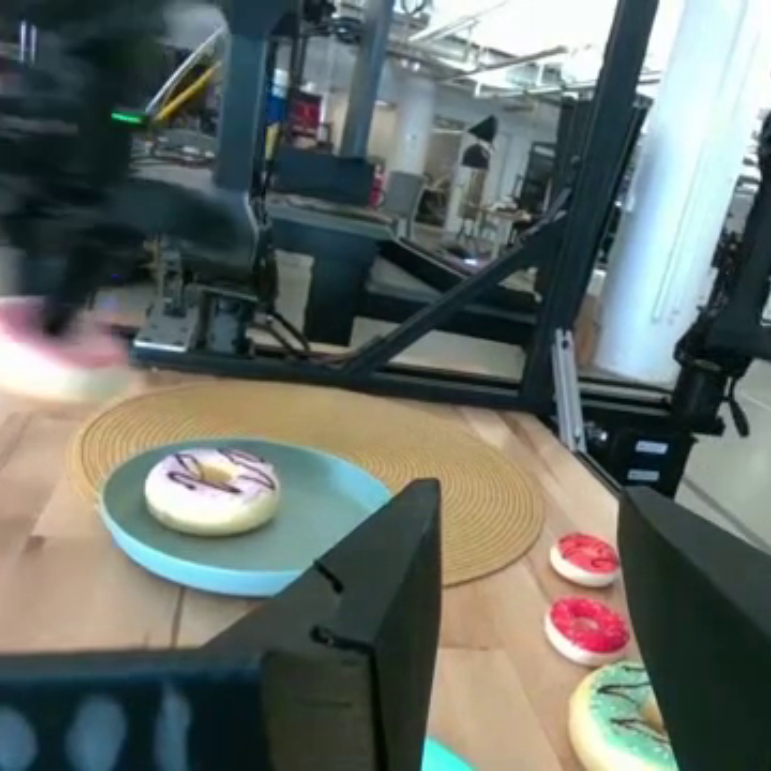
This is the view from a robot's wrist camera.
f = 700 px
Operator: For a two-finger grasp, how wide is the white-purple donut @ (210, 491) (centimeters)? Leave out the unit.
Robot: 6.7
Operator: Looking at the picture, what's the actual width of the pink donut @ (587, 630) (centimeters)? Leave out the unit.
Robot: 4.1
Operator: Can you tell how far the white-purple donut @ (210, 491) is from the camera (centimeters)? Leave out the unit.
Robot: 36.0
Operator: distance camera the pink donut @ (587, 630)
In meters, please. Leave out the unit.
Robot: 0.348
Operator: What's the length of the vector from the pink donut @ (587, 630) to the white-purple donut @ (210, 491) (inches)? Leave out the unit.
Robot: 8.1
